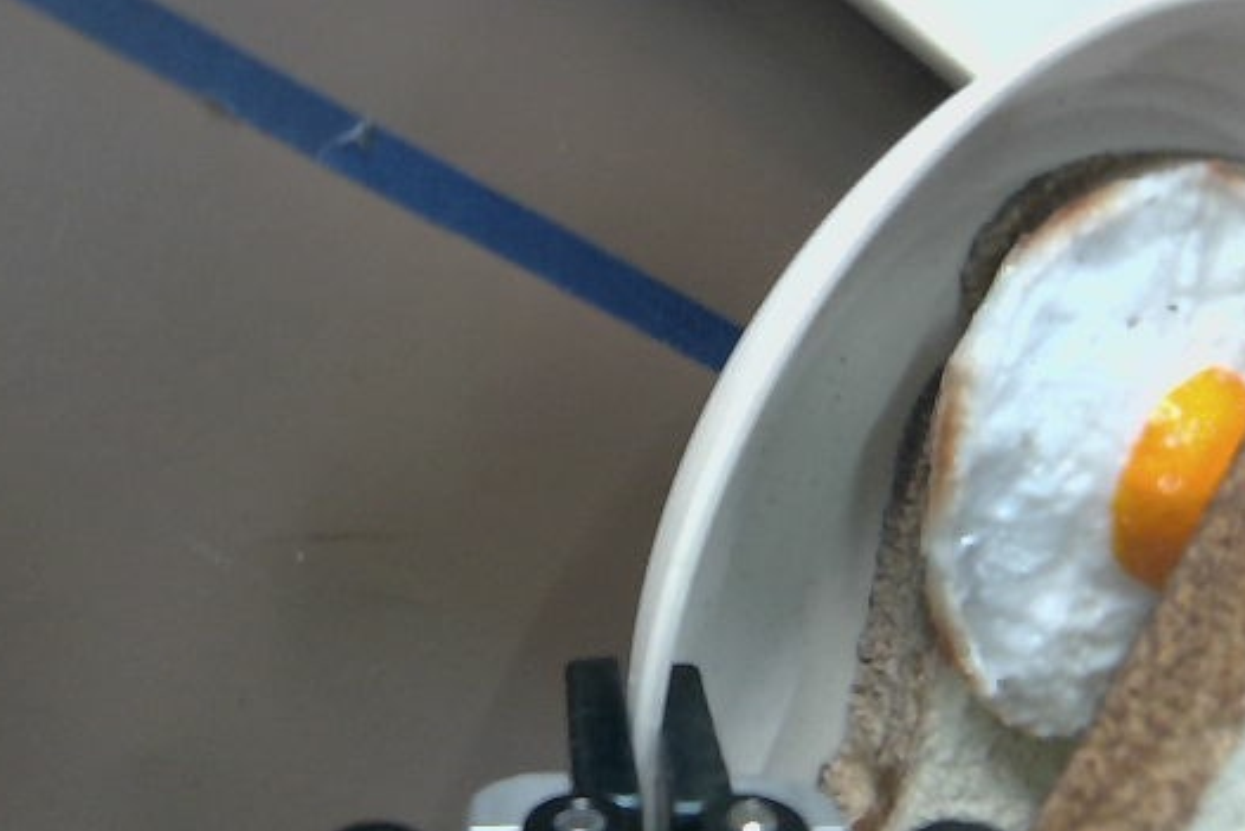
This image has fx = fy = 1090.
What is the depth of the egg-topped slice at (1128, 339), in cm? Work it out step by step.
Real span: about 7.8 cm
Edges: (956, 660), (1223, 164)
Apparent span = sqrt((1223 - 956)^2 + (660 - 164)^2) = 563 px
Distance from the camera = focal length * real span / apparent span = 1090 * 7.8 / 563 = 15.1 cm
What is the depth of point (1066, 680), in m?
0.153
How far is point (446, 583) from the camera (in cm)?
22.3
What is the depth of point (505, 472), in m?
0.224
